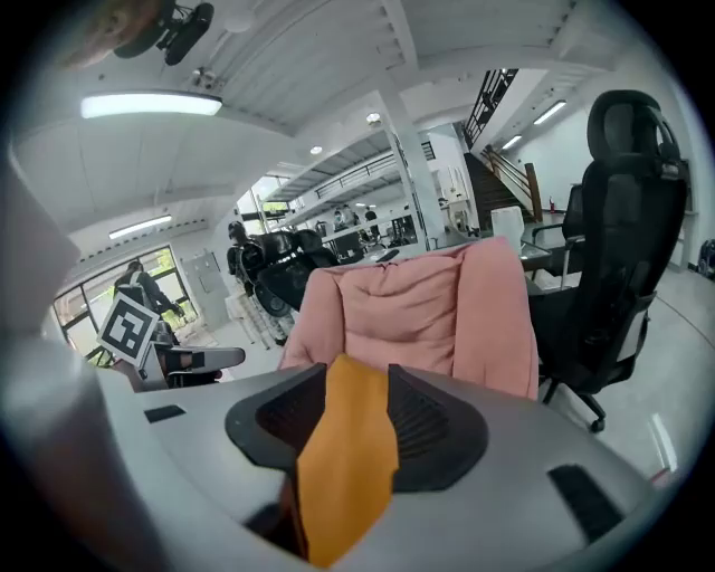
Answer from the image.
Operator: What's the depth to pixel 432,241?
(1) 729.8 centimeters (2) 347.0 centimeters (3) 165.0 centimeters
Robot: 3
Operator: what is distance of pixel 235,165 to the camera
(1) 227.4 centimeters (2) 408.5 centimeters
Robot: 1
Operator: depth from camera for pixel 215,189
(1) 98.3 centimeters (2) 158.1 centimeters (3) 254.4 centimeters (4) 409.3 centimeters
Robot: 3
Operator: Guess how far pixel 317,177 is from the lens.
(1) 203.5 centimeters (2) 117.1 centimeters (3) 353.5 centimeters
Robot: 1
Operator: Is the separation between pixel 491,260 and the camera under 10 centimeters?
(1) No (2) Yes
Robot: 1
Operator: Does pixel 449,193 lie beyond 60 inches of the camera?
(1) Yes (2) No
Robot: 1
